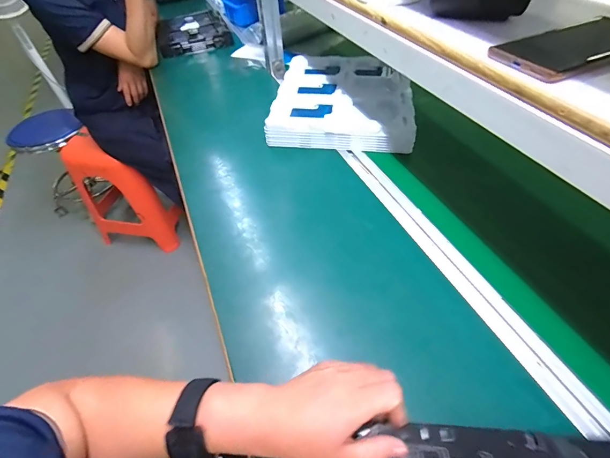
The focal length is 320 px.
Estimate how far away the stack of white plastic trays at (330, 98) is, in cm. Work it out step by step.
Edges: (265, 119), (416, 126)
Actual span ~ 32.4 cm
Span in the image = sqrt((416 - 265)**2 + (126 - 119)**2) = 151 px
Distance = focal length * actual span / span in the image = 320 * 32.4 / 151 = 68.7 cm
